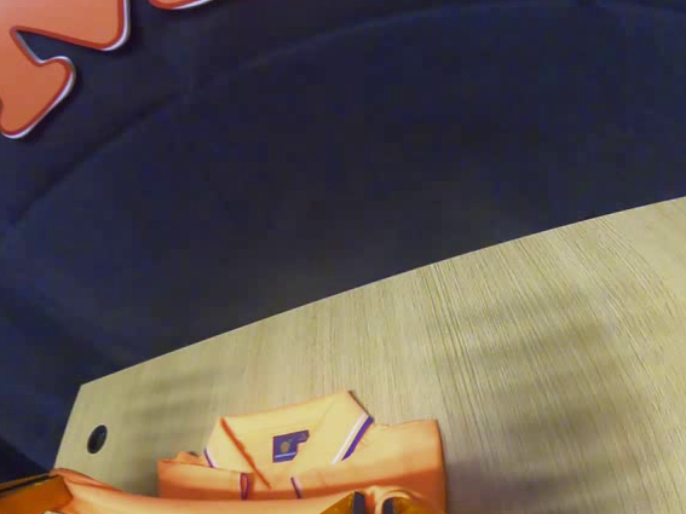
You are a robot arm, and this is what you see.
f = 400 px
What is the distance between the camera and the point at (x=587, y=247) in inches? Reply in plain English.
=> From where the picture was taken, the point at (x=587, y=247) is about 14in away.
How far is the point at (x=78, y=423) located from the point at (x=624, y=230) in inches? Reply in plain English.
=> The segment joining the point at (x=78, y=423) and the point at (x=624, y=230) has a length of 32in.
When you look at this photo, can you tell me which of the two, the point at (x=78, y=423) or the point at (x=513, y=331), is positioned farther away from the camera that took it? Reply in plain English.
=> When the point at (x=78, y=423) and the point at (x=513, y=331) are compared by camera distance, the farther is the point at (x=78, y=423).
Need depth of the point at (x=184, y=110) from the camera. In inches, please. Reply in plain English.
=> In this image, the depth of the point at (x=184, y=110) is roughly 11in.
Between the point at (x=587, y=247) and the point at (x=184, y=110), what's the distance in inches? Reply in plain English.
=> Measured point to point, the point at (x=587, y=247) and the point at (x=184, y=110) are 16in apart.
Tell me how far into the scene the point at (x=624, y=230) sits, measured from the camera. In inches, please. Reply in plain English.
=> The z-distance from the camera to the point at (x=624, y=230) is 14in.
